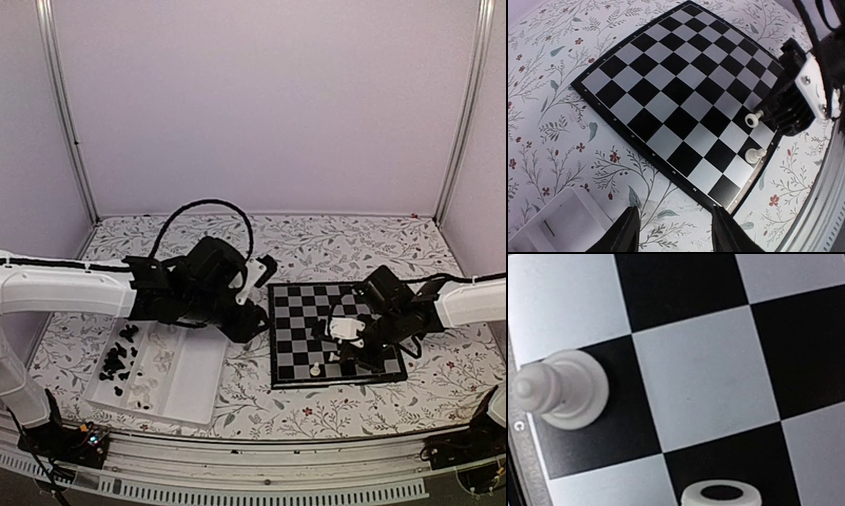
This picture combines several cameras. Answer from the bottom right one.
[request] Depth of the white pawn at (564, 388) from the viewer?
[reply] Close to 7.4 cm.
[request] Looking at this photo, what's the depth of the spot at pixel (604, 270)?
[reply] I'd say 10.0 cm.
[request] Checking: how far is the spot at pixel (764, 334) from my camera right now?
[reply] It's 9.9 cm away.
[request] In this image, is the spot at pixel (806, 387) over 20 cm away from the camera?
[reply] No
